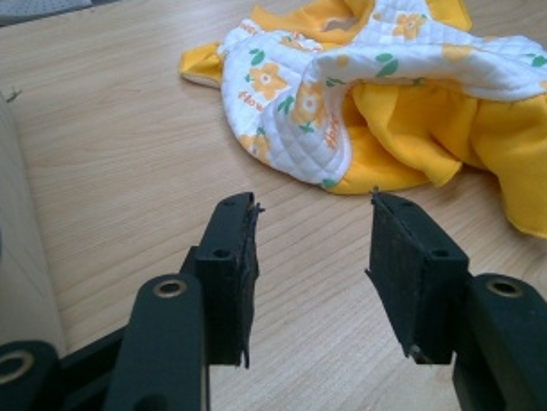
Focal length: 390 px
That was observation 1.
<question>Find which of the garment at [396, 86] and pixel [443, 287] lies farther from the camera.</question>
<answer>The garment at [396, 86]</answer>
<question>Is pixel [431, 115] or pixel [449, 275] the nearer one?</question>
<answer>Pixel [449, 275]</answer>
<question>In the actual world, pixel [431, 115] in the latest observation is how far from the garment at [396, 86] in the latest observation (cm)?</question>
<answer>About 2.7cm</answer>
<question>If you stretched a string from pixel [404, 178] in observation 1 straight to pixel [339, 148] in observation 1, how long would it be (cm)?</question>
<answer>About 4.3cm</answer>
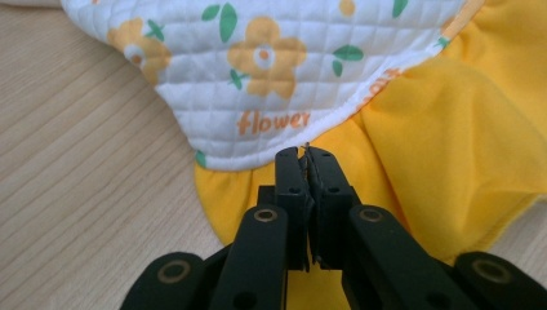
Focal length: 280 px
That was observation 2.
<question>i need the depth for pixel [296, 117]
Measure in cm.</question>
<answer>About 10.2cm</answer>
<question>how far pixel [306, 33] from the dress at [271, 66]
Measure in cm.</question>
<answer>About 1.7cm</answer>
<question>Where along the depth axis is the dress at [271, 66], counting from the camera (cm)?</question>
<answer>About 9.5cm</answer>
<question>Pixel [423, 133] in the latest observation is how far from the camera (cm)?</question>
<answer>About 9.7cm</answer>
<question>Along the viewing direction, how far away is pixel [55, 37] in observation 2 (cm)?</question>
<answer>About 14.8cm</answer>
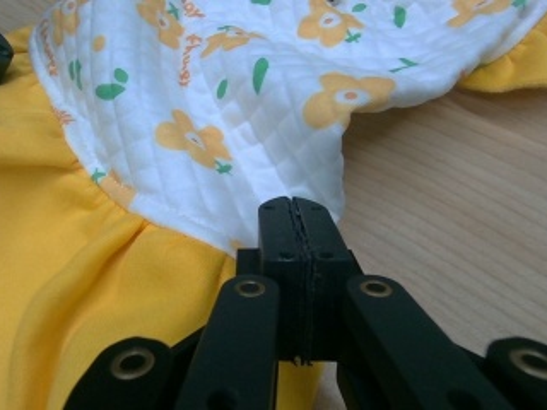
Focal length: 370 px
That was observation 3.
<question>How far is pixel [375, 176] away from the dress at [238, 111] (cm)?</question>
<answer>About 5.8cm</answer>
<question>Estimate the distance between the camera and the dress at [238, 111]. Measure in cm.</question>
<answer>About 13.9cm</answer>
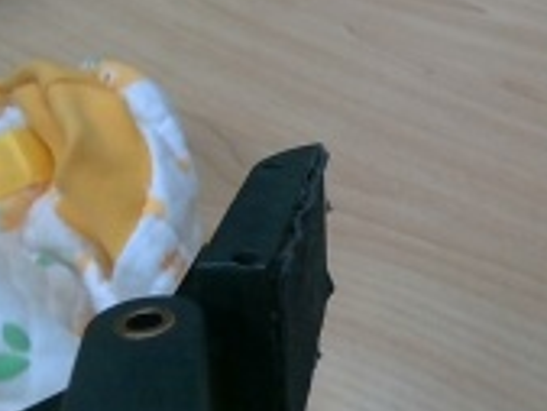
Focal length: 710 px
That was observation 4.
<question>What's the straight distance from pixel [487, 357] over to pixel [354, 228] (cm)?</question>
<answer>About 7.3cm</answer>
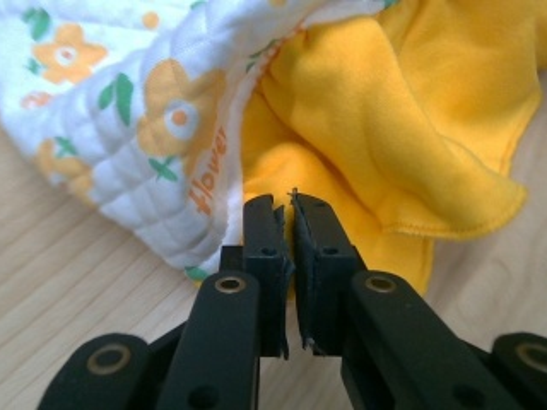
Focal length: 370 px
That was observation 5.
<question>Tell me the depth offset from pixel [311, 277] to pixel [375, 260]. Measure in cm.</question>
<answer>About 2.9cm</answer>
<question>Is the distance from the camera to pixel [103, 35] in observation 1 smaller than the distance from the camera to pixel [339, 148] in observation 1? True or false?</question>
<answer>False</answer>
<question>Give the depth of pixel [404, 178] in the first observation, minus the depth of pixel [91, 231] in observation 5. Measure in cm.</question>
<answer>10.0cm</answer>
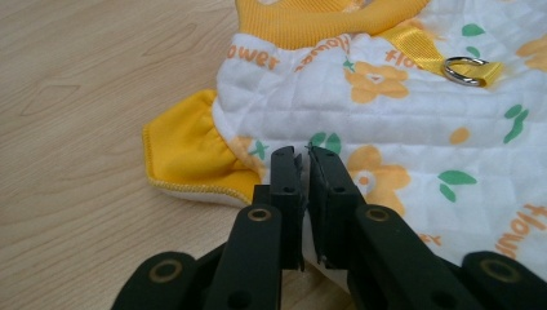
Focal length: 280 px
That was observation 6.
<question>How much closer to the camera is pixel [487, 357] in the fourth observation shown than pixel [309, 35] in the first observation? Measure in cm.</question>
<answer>11.4cm</answer>
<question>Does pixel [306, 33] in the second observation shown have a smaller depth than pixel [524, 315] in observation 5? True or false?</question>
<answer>True</answer>
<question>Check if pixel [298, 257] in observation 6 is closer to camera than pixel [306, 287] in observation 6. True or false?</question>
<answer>True</answer>
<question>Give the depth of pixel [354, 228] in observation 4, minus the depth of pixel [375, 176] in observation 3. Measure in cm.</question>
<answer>12.6cm</answer>
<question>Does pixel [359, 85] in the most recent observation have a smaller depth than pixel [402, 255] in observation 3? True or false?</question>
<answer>True</answer>
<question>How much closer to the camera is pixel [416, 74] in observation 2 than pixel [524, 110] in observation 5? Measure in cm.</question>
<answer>2.8cm</answer>
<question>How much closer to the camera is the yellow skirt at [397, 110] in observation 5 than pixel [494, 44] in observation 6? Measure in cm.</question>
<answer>3.8cm</answer>
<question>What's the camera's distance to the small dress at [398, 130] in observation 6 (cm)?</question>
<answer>About 9.6cm</answer>
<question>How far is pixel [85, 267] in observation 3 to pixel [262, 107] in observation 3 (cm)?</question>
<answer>About 7.6cm</answer>
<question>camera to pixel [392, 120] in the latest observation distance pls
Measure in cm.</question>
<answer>About 9.6cm</answer>
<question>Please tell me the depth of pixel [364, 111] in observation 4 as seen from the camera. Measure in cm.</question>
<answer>About 31.7cm</answer>
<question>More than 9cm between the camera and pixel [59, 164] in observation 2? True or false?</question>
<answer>True</answer>
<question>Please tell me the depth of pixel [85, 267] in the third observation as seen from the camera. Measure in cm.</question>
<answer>About 10.5cm</answer>
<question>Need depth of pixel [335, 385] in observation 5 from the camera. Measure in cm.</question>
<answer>About 11.3cm</answer>
